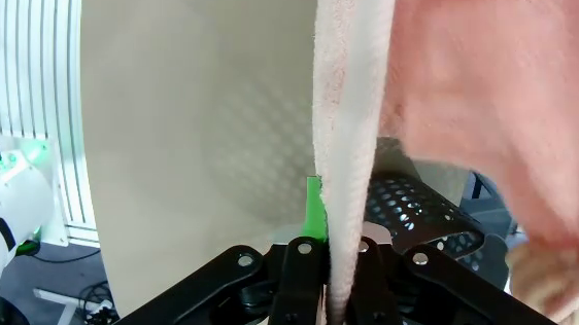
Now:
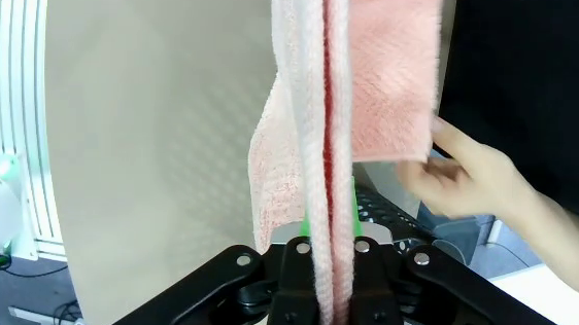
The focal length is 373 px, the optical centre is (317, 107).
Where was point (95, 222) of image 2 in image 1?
[131, 210]
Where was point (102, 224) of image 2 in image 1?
[138, 212]
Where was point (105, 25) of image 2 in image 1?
[144, 10]
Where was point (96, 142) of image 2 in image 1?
[134, 129]
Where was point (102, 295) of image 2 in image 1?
[135, 282]
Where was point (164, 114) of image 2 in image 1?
[205, 101]
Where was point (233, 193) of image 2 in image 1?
[274, 181]
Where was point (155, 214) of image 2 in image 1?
[193, 202]
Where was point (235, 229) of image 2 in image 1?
[274, 218]
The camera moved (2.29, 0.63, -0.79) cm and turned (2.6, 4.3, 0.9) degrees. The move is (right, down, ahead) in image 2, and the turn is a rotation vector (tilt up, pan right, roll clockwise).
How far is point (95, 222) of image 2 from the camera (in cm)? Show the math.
Match in image 1: (131, 210)
Lens distortion: too large to triangulate
Depth by eye ≈ 48.0 cm
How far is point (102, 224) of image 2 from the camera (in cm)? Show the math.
Match in image 1: (138, 212)
Lens distortion: too large to triangulate
Depth by eye ≈ 48.4 cm
